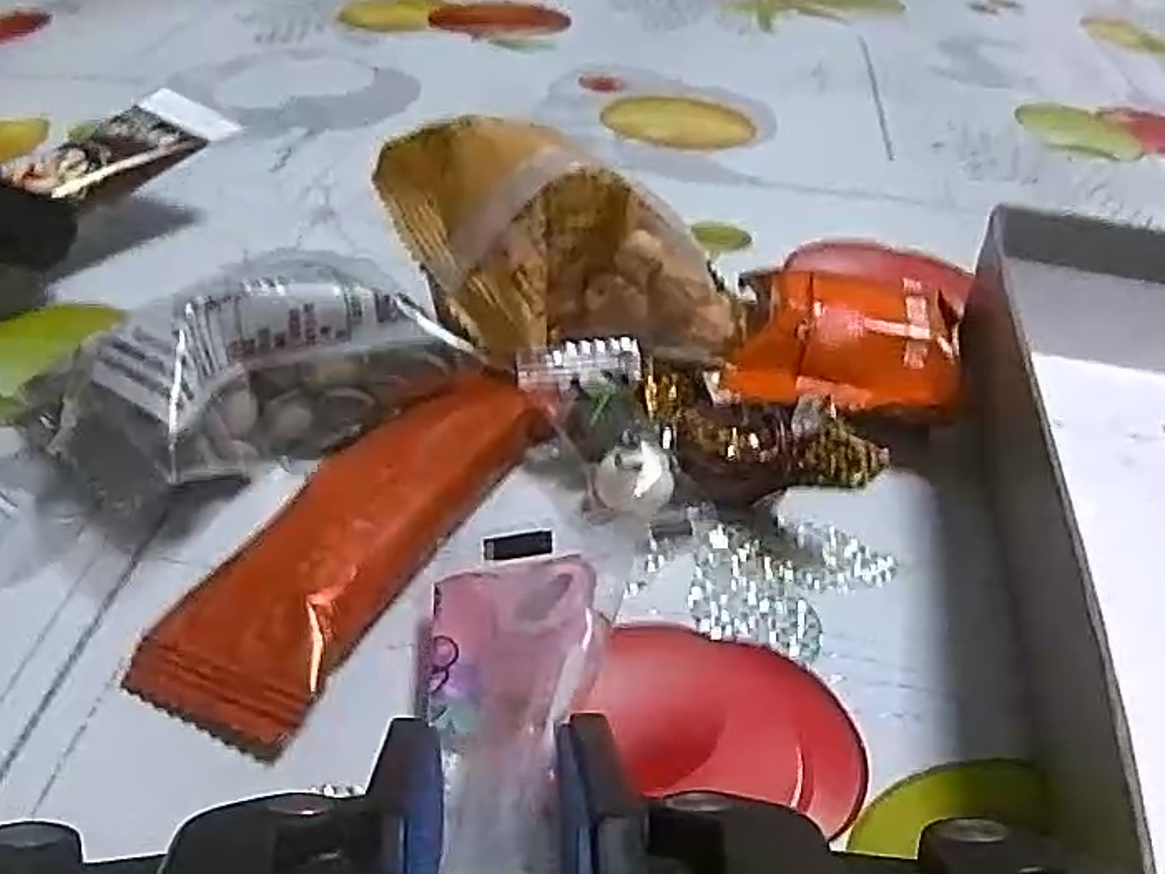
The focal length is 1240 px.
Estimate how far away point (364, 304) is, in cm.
24.0
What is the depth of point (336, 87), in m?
0.44
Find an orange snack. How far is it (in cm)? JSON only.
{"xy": [241, 658], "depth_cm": 19.1}
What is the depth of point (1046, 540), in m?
0.19
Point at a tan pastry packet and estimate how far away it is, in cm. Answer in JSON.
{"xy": [537, 245], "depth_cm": 25.3}
